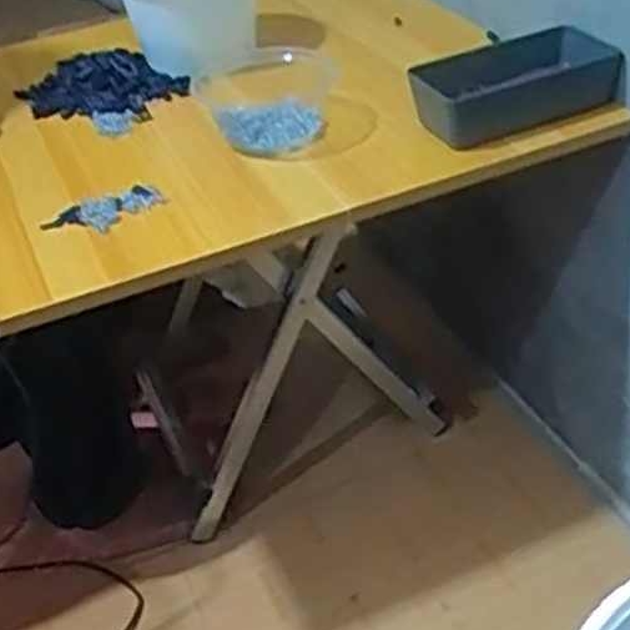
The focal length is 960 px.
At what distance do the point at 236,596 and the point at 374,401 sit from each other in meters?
0.364

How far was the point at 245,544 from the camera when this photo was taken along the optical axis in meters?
1.187

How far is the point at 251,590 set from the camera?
1128mm

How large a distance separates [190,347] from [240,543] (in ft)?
1.074

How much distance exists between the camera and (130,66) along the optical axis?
1.049 meters

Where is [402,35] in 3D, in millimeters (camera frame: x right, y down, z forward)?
(104, -331, 1137)

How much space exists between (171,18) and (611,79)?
0.469 m

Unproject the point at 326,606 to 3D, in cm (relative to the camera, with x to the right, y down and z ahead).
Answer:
(1.3, 33.9, 110.6)

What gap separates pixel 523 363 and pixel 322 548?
1.190ft

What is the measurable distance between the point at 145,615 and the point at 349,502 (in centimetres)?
29.2

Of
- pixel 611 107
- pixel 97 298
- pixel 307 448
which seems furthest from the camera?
pixel 307 448

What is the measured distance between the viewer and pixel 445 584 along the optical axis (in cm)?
109.6

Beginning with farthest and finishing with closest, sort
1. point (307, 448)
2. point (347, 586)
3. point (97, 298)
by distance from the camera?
1. point (307, 448)
2. point (347, 586)
3. point (97, 298)

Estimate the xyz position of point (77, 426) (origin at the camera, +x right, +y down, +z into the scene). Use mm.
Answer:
(-256, 120, 1042)

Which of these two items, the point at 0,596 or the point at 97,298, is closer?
the point at 97,298

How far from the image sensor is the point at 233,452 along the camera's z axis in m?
1.136

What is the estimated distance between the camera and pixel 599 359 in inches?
43.50

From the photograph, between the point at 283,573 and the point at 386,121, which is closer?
the point at 386,121

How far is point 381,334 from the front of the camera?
4.828 ft

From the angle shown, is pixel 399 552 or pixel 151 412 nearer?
pixel 399 552

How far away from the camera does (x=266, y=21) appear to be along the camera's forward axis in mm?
1160

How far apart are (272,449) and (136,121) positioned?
48.3cm

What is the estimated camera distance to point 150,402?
4.703 ft
